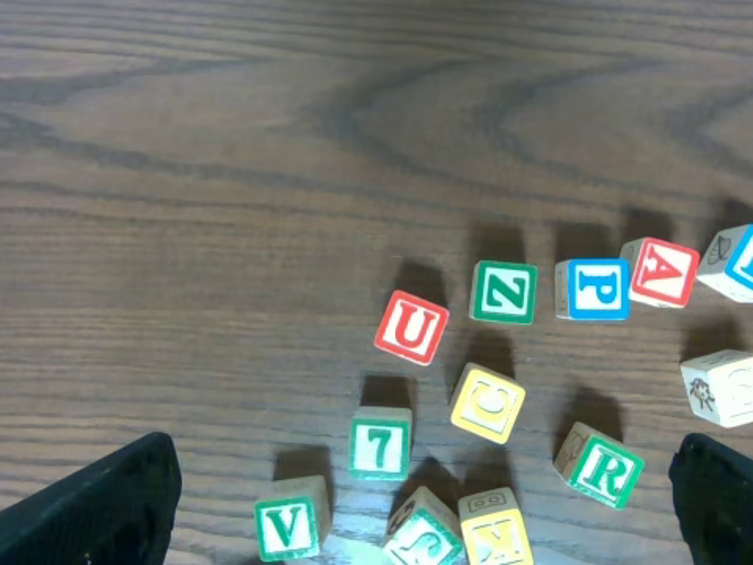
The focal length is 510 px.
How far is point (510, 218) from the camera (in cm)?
28.7
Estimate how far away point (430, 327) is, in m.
0.256
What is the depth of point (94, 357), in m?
0.290
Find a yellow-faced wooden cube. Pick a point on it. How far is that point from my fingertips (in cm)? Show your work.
Where the fingertips would meet: pixel (415, 463), depth ≈ 9.5 cm
Yellow-faced wooden cube: pixel (488, 397), depth ≈ 25.4 cm
Ahead = object depth − fingertip depth = 25.4 − 9.5 = 15.9 cm
Right of the fingertips ≈ 3.5 cm
Down from the fingertips ≈ 2.3 cm
Distance = √(ahead² + right² + down²) = √(15.9² + 3.5² + 2.3²) = 16.4 cm
